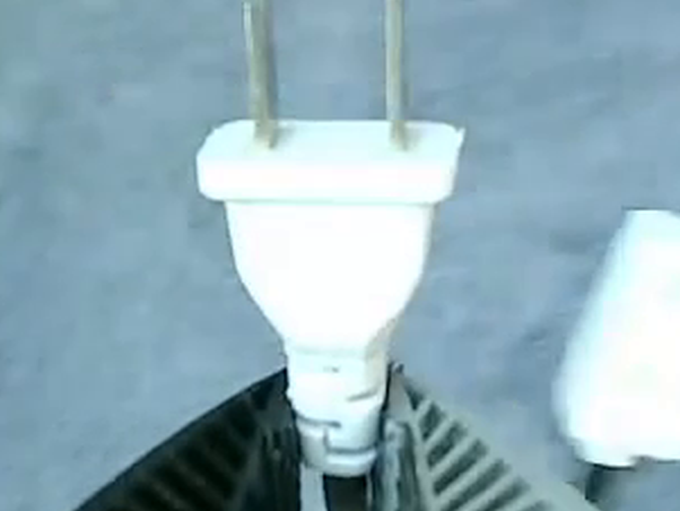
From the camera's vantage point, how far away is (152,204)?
210 millimetres

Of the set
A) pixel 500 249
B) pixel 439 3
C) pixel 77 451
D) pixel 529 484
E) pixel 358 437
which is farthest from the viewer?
pixel 77 451

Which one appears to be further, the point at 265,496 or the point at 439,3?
the point at 439,3

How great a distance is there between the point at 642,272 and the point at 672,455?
46mm

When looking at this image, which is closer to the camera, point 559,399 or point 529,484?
point 529,484

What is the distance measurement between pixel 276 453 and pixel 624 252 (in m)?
0.11

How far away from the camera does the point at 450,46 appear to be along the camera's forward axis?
0.635ft

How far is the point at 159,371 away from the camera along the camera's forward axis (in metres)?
0.23

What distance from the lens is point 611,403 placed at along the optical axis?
21.2 centimetres

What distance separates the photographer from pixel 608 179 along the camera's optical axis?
20.5 centimetres

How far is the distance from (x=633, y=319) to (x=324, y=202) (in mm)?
115

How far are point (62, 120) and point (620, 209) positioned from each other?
0.371 ft

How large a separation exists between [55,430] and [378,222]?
0.506ft

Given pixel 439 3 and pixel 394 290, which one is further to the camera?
pixel 439 3

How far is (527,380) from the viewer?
227mm

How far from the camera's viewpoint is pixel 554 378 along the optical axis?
0.744ft

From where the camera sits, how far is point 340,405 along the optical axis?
120mm

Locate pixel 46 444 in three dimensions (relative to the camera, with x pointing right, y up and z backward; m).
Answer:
(-0.068, -0.044, -0.238)

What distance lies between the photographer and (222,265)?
0.21 meters

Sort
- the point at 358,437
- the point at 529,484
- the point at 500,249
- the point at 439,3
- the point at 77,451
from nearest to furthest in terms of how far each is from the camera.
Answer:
the point at 529,484
the point at 358,437
the point at 439,3
the point at 500,249
the point at 77,451

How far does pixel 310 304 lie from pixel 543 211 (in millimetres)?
108

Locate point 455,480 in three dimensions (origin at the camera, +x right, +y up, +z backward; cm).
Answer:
(1.2, -2.3, -10.5)

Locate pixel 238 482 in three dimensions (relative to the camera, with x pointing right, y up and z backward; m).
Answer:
(-0.011, -0.024, -0.108)
